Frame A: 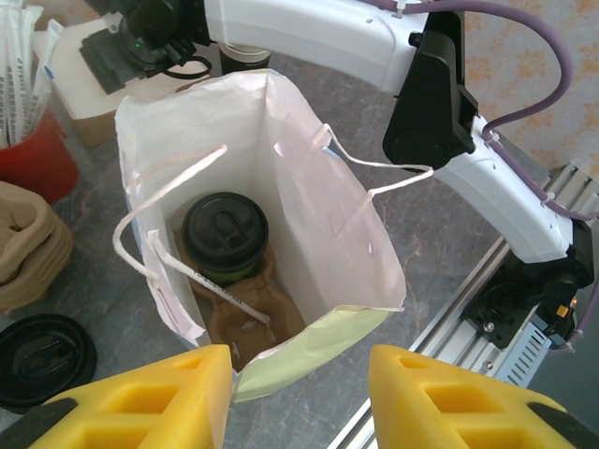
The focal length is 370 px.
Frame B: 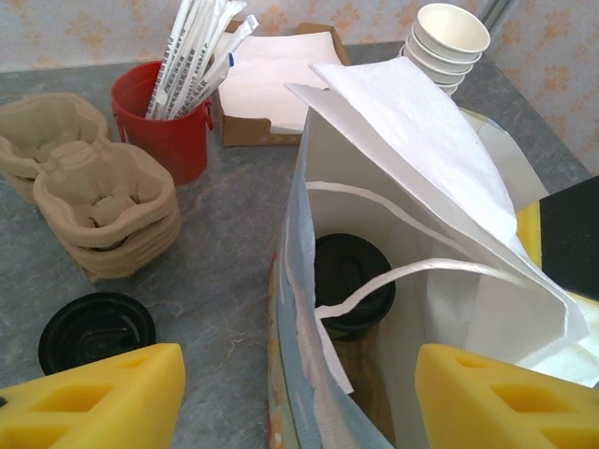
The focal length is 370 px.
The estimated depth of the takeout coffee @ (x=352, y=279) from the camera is 30.8 cm.
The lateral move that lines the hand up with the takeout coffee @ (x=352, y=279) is 4.4 cm to the right.
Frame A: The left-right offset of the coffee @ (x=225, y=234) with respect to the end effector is 7.4 cm to the left.
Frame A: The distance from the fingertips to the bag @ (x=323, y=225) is 21.4 cm.
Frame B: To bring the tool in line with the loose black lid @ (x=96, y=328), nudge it left.
